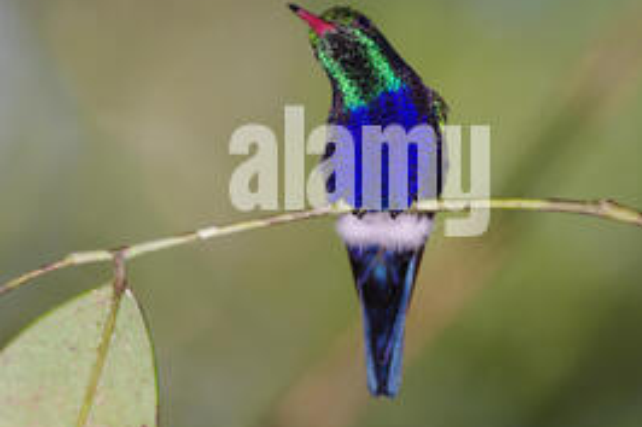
Tell me the distance from the viewpoint to the hummingbird @ (394, 177). Roughly is fine. Don't use digits. three hundred forty-one millimetres
What's the camera depth reading for point (47, 396)? Roughly is fine. Don't use digits. three hundred twenty-seven millimetres
Quick one: depth of point (411, 203)? Roughly is fine. Don't use digits. three hundred thirty-eight millimetres
So how far away from us is point (413, 100) in this picture? Roughly is fine. Don't use digits. three hundred forty-nine millimetres
Point (327, 404) is how far from the camera? Roughly is fine. Don't use digits. four hundred fifty-six millimetres
What is the Euclidean distance between the hummingbird @ (394, 177) and point (47, 396)? Roughly is fine. Don't use digits. seventy-five millimetres
Taking depth into account, what's the distance between point (411, 203) and point (327, 404)? Roughly is fine. Don't use digits. one hundred thirty millimetres
